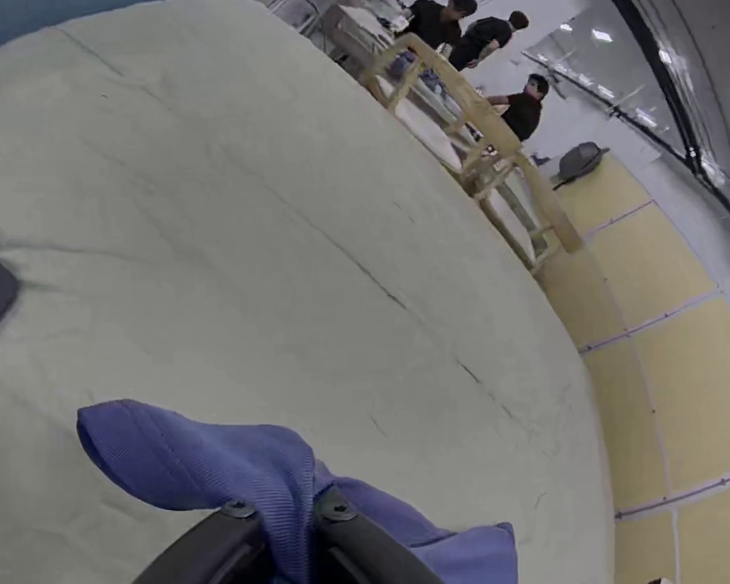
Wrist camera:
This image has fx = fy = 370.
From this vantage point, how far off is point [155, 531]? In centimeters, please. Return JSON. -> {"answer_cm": 17.4}
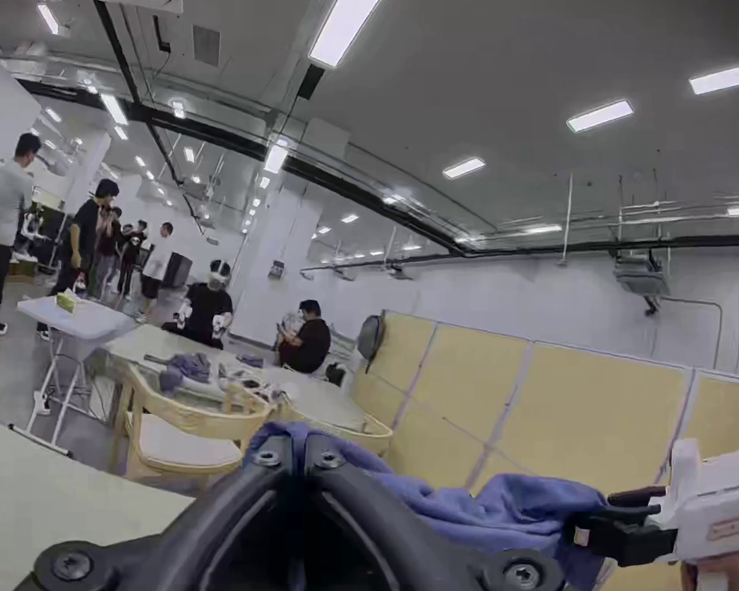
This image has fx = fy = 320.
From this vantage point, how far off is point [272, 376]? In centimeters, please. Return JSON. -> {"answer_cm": 249.4}
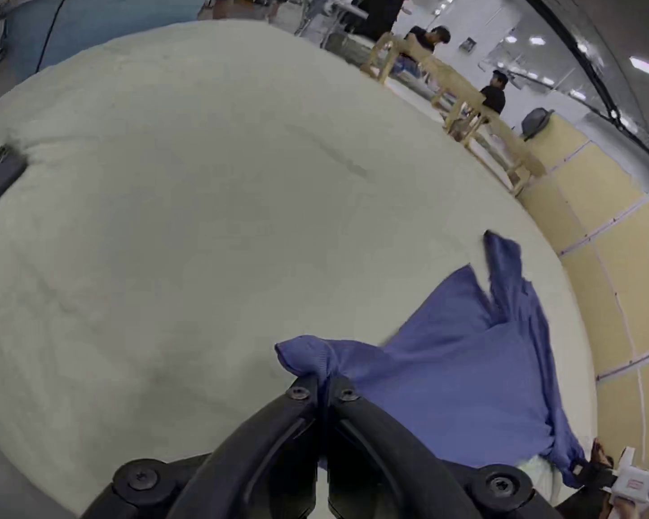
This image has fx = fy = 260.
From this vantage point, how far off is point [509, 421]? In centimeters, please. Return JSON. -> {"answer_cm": 22.6}
